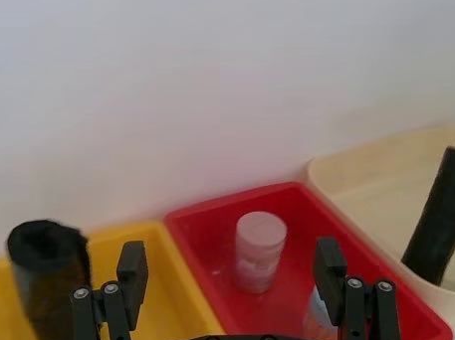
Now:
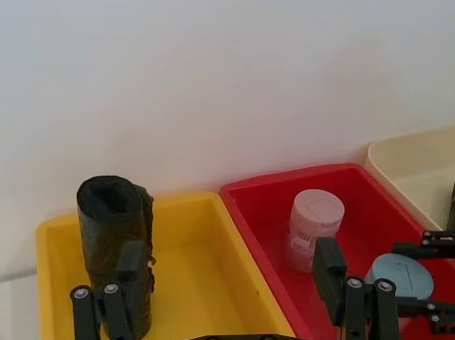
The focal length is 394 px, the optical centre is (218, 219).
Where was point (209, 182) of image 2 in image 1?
[149, 212]
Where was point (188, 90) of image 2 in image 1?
[121, 126]
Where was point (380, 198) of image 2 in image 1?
[320, 215]
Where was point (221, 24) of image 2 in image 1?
[148, 60]
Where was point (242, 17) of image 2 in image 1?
[169, 53]
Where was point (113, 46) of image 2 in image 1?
[38, 87]
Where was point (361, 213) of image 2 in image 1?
[304, 230]
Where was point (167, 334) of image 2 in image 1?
out of view
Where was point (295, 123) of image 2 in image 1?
[232, 149]
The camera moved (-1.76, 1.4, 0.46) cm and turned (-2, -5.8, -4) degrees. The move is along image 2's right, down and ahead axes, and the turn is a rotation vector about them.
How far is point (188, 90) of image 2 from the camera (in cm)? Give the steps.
Match in image 1: (121, 126)
Lens distortion: small
Without the rotation = (121, 126) rotated by (2, 5.8, 4) degrees = (169, 108)
Parallax in x = 169 − 188 = -19 px
Pixels from centre = 169 − 218 = -49 px
Depth = (focal length × move right − pixels from centre × move ahead) / parallax = (394 × (-1.76) − (-49) × 0.46) / (-19) = (-693.44 − (-22.54)) / (-19) = -670.9 / (-19) = 35.3 cm
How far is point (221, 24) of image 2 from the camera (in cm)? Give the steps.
Match in image 1: (148, 60)
Lens distortion: small
Without the rotation = (148, 60) rotated by (2, 5.8, 4) degrees = (200, 43)
Parallax in x = 200 − 221 = -21 px
Pixels from centre = 200 − 218 = -18 px
Depth = (focal length × move right − pixels from centre × move ahead) / parallax = (394 × (-1.76) − (-18) × 0.46) / (-21) = (-693.44 − (-8.28)) / (-21) = -685.16 / (-21) = 32.6 cm
